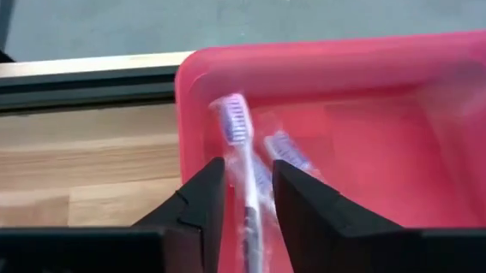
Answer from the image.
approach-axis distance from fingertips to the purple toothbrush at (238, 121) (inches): 2.0
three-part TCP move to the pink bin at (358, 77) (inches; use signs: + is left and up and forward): -3.0, +0.8, +3.2
